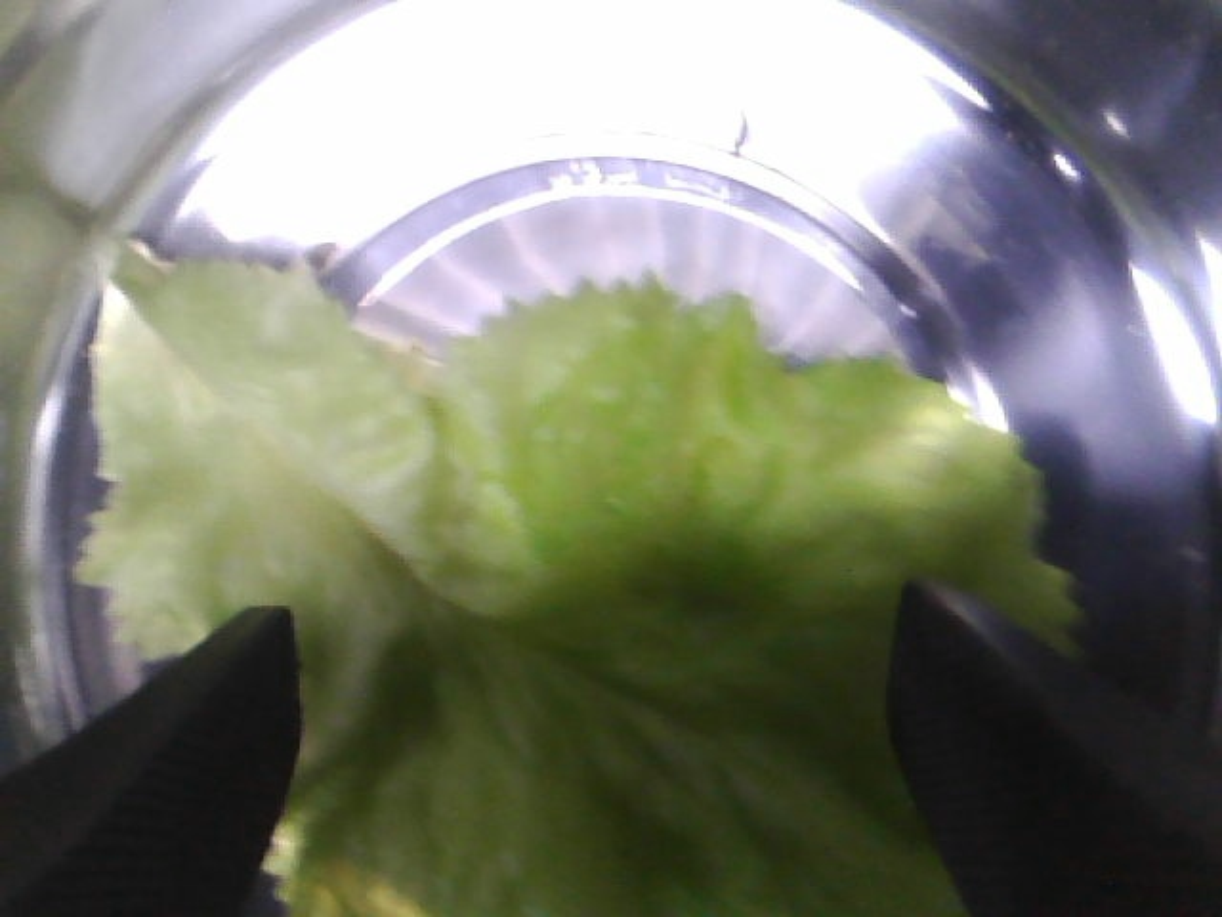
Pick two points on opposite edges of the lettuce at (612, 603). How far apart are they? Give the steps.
Actual span ~ 13.7 cm
Endpoints: (95, 583), (1070, 622)
Span in the image = sqrt((1070 - 95)**2 + (622 - 583)**2) = 976 px
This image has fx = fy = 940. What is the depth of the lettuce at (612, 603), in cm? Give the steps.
Depth = focal length * actual span / span in the image = 940 * 13.7 / 976 = 13.2 cm
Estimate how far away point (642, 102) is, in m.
0.15
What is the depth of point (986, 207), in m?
0.14
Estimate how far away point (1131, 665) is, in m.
0.13
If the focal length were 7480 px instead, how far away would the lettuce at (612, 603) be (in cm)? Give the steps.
Depth = focal length * actual span / span in the image = 7480 * 13.7 / 976 = 105.0 cm
